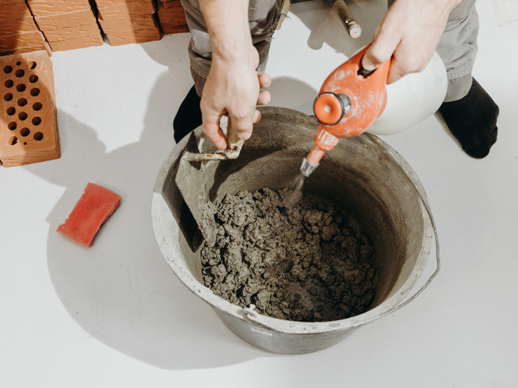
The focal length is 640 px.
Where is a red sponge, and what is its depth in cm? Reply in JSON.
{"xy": [89, 214], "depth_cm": 96.5}
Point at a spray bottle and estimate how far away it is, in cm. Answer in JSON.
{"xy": [371, 103], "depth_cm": 67.6}
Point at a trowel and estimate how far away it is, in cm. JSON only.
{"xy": [197, 182], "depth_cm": 83.6}
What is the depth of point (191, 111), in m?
1.023
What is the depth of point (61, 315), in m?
0.927
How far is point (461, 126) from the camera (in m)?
1.027
